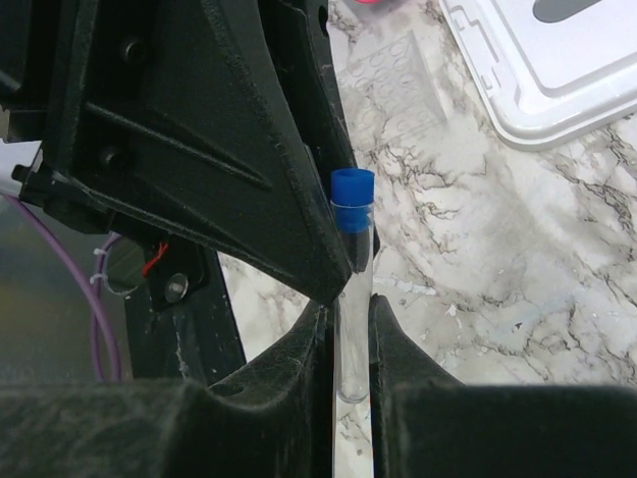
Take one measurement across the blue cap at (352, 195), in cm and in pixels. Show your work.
Real size ≈ 1.9 cm
Opposite edges: (352, 168), (352, 232)
Size in the image = 232 − 168 = 64 px
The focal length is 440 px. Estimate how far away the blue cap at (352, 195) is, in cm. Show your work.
Distance = focal length × real size / size in the image = 440 × 1.9 / 64 = 13.1 cm
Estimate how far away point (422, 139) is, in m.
0.38
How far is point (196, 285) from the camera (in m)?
0.43
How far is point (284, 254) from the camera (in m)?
0.12
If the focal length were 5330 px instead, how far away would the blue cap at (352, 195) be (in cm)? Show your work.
Distance = focal length × real size / size in the image = 5330 × 1.9 / 64 = 158.2 cm
